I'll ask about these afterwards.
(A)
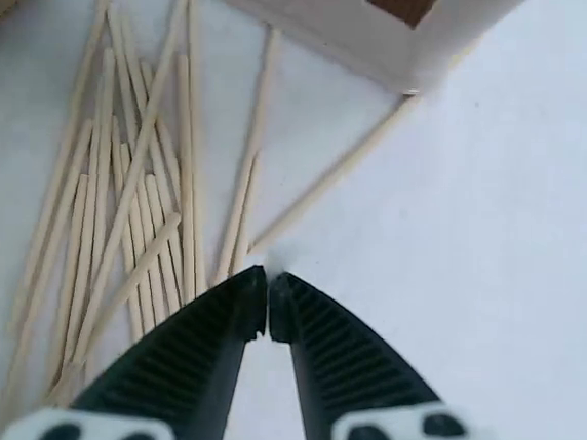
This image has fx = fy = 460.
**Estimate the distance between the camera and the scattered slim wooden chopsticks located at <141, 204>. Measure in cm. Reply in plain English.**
Roughly 24.0cm.

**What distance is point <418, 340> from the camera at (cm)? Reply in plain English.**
25.0cm, roughly.

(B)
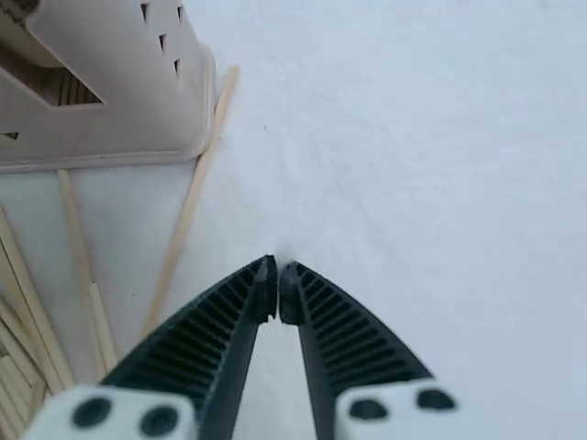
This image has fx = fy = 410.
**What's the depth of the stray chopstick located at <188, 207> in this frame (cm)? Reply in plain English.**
Its depth is about 22.1cm.

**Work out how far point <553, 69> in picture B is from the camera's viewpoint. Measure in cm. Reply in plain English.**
22.1cm, roughly.

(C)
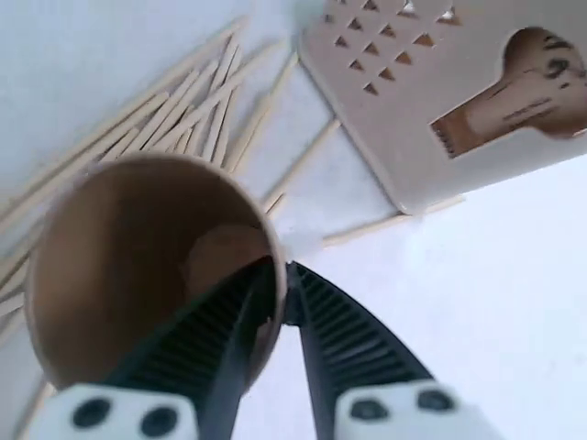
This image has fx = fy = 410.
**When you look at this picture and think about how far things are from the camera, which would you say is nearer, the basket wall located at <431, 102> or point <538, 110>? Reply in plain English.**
Should be point <538, 110>.

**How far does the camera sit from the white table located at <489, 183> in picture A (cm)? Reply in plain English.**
The depth is 24.4cm.

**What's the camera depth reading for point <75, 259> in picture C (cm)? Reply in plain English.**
14.2cm from the camera.

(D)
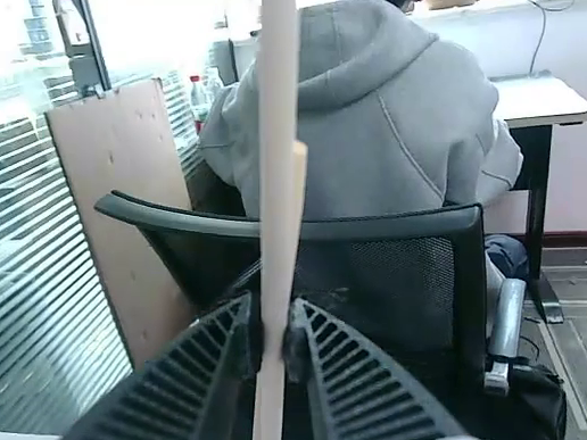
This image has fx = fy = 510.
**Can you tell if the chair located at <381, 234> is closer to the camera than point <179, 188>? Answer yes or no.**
Yes

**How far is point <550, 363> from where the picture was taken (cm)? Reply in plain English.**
152.0cm from the camera.

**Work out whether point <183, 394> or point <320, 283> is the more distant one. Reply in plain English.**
I think point <320, 283>.

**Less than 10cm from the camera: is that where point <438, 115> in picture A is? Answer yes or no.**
No

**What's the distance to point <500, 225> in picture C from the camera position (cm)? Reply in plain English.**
It's about 30.9cm away.

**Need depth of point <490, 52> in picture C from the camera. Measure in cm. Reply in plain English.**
17.3cm from the camera.

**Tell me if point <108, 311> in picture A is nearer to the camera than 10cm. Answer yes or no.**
No

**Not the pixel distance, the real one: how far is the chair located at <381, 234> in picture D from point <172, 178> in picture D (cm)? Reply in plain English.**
roughly 101.2cm

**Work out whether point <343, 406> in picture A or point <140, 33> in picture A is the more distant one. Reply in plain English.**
That would be point <140, 33> in picture A.

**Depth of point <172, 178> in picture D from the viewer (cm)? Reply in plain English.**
About 141.8cm from the camera.

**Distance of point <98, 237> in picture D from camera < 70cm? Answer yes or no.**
No

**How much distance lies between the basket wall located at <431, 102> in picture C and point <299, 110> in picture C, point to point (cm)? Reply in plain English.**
I get 8.9cm.

